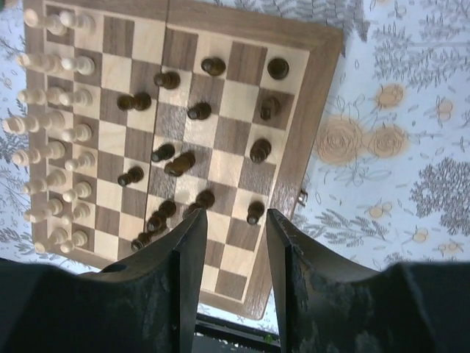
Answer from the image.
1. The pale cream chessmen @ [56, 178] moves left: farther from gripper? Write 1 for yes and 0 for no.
1
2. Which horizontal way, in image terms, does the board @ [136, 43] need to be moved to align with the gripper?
Right.
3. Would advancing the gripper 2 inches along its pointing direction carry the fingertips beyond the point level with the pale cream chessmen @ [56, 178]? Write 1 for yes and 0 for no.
0
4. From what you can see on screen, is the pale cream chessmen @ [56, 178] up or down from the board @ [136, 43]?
Down.
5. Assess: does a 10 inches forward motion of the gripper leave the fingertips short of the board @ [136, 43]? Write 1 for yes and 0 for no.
0
